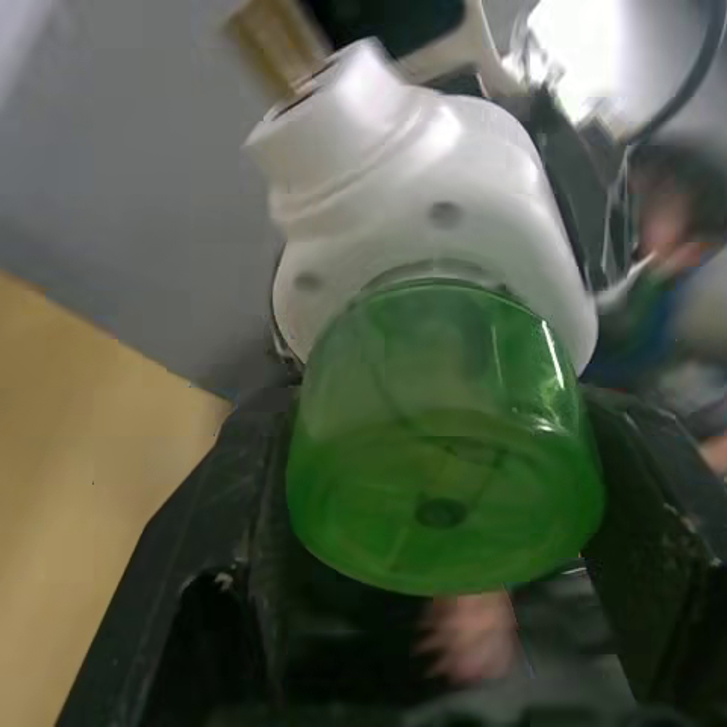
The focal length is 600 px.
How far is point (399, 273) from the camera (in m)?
0.094
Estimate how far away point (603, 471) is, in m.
0.077
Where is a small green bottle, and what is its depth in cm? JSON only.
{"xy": [443, 473], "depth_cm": 7.1}
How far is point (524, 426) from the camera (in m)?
0.068
